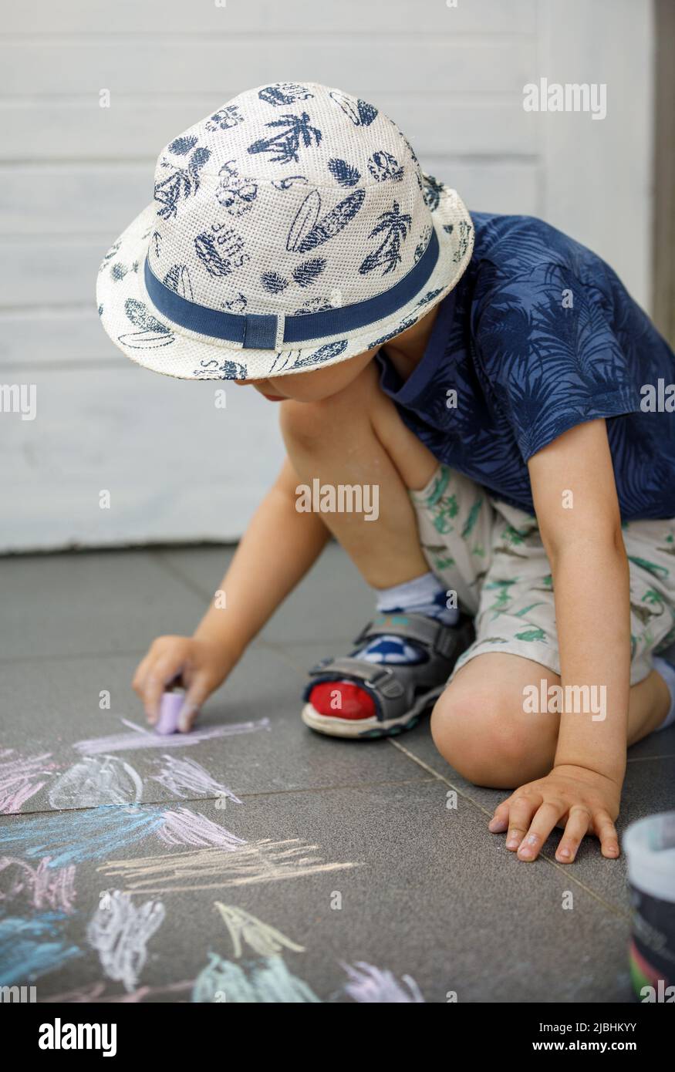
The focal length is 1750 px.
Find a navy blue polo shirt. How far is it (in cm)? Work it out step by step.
Position in the image: (542, 369)
Endpoints: (454, 289), (673, 484)
Span in pixels = sqrt((673 - 454)^2 + (484 - 289)^2) = 293 px
Actual span: about 20.6 cm
Distance = focal length * actual span / span in pixels = 1750 * 20.6 / 293 = 123.0 cm
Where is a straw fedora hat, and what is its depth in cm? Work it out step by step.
Position in the image: (280, 241)
Endpoints: (100, 311), (441, 182)
Span in pixels = sqrt((441 - 100)^2 + (311 - 182)^2) = 365 px
Actual span: about 23.2 cm
Distance = focal length * actual span / span in pixels = 1750 * 23.2 / 365 = 111.2 cm
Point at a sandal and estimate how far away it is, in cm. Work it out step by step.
Position in the image: (391, 678)
Endpoints: (312, 727), (472, 621)
Span in pixels = sqrt((472 - 312)^2 + (727 - 621)^2) = 192 px
Actual span: about 14.8 cm
Distance = focal length * actual span / span in pixels = 1750 * 14.8 / 192 = 134.9 cm
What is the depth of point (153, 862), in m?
1.107
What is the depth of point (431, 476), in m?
1.318
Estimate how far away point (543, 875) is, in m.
1.066
